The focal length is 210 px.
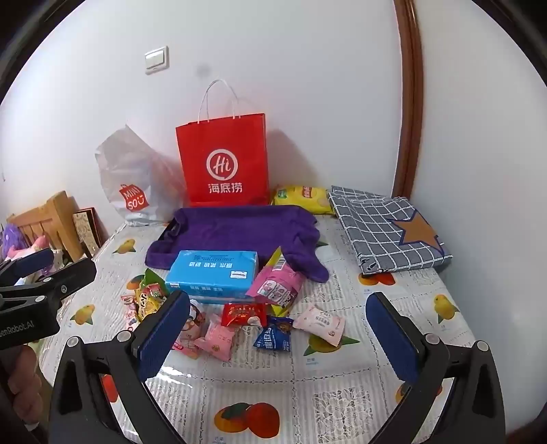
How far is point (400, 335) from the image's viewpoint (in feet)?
0.214

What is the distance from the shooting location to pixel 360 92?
1.640 feet

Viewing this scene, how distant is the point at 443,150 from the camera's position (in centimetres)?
40.9

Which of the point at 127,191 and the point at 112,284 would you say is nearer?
the point at 112,284

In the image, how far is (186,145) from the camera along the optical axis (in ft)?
1.537

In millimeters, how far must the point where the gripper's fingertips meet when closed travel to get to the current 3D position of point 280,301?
201

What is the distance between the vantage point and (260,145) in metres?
0.470

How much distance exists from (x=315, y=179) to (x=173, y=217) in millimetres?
455

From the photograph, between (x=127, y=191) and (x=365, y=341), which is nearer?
(x=365, y=341)

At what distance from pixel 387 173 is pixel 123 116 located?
37.10 inches

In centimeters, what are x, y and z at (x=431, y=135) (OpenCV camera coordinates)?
(45.3, -28.8, 45.0)

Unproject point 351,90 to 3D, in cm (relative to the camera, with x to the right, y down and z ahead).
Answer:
(22.1, -42.7, 49.8)

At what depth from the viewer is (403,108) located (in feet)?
1.655

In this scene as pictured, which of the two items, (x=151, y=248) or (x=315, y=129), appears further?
(x=315, y=129)

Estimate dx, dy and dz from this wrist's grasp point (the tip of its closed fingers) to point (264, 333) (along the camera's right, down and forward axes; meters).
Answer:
(-0.020, 0.110, 0.153)

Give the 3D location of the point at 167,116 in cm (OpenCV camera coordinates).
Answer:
(-34.7, -36.5, 52.1)

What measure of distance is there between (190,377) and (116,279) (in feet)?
1.018

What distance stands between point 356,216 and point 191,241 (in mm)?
420

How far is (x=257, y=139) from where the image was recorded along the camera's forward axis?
46.1 cm

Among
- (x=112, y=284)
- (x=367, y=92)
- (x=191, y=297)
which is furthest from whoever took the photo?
(x=367, y=92)

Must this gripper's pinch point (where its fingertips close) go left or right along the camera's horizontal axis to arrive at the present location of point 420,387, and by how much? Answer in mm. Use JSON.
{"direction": "right", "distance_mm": 44}

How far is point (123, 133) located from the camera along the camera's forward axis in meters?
0.392

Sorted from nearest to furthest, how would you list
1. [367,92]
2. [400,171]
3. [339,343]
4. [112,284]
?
[339,343]
[112,284]
[367,92]
[400,171]

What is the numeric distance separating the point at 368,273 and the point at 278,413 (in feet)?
0.954

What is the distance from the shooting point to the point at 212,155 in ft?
1.601

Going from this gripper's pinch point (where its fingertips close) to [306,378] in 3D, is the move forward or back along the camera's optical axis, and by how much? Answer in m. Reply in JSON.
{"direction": "forward", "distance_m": 0.103}

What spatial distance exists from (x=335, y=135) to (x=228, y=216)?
40.3 centimetres
